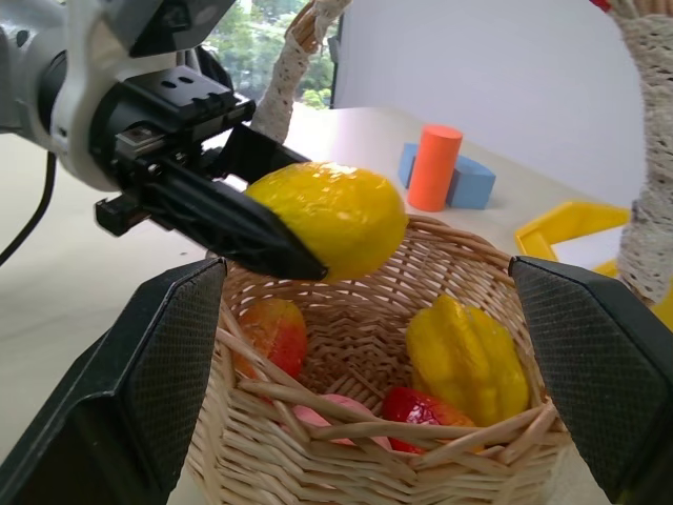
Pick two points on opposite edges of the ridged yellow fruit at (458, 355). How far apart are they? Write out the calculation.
Physical span: about 7.6 cm
Edges: (409, 324), (528, 399)
Span in the image = sqrt((528 - 409)^2 + (399 - 324)^2) = 141 px
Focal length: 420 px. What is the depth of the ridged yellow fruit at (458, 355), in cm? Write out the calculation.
Depth = focal length * physical span / span in the image = 420 * 7.6 / 141 = 22.6 cm
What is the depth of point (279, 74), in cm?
19.0
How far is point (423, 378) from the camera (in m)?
0.241
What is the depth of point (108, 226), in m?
0.151
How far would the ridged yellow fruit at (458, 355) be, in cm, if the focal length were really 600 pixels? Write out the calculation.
Depth = focal length * physical span / span in the image = 600 * 7.6 / 141 = 32.3 cm
